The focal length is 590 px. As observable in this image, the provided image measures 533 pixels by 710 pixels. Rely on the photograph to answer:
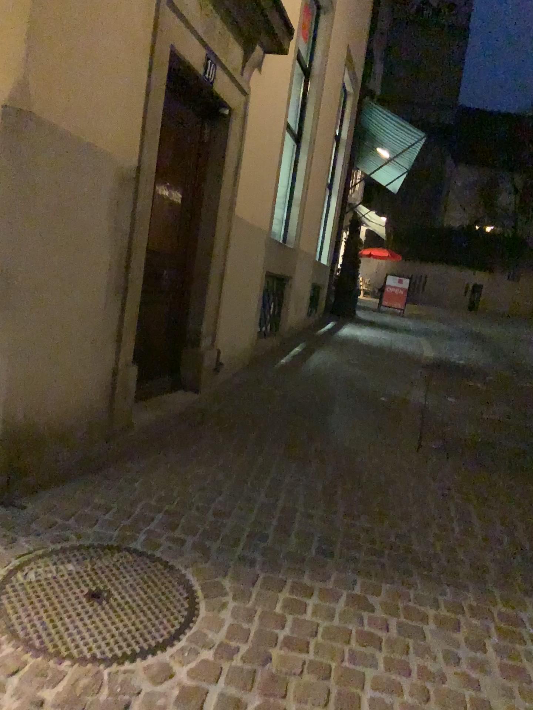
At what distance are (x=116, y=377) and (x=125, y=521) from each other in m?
1.07

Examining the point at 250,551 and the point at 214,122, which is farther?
the point at 214,122

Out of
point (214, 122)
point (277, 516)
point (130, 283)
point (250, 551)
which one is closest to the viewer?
point (250, 551)

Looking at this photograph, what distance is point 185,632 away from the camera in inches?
78.3

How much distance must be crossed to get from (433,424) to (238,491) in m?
2.28

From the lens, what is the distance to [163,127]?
3867mm

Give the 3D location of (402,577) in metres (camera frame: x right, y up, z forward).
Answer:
(0.58, -0.97, 2.50)

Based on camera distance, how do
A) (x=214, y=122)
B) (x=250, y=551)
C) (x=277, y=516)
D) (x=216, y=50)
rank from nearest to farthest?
(x=250, y=551), (x=277, y=516), (x=216, y=50), (x=214, y=122)

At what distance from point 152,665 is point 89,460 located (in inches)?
59.8

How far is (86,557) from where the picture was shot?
233 centimetres

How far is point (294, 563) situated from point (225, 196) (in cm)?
327

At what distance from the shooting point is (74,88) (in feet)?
8.61

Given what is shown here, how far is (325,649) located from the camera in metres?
1.99

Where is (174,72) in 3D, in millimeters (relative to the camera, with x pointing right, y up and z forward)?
(-576, 1750, 3746)

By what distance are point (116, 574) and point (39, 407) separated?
0.91 metres

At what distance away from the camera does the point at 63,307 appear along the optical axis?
2.82 meters

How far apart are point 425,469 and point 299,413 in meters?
1.15

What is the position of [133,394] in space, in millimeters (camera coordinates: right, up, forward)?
(-938, -331, 4180)

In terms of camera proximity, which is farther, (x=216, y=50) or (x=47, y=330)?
(x=216, y=50)

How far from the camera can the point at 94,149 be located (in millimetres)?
2865

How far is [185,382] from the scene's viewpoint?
485 cm

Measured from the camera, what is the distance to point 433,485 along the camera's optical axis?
140 inches

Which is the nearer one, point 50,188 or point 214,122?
point 50,188
